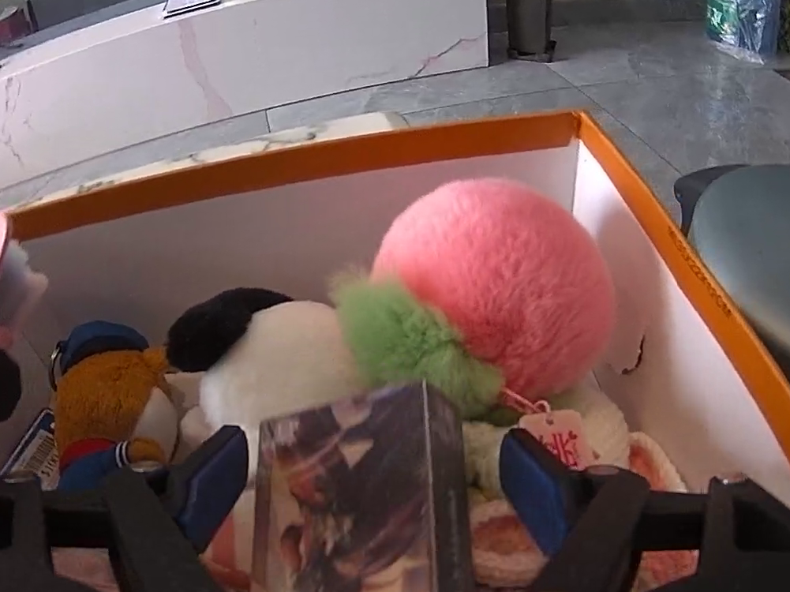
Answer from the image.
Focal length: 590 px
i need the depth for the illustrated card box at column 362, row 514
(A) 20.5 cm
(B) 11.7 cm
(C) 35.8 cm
B
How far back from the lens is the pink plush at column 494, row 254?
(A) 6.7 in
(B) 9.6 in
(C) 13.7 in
A
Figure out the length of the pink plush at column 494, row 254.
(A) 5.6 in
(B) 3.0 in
B
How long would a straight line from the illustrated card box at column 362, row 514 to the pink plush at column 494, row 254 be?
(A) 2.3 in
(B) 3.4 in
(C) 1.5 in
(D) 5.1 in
B
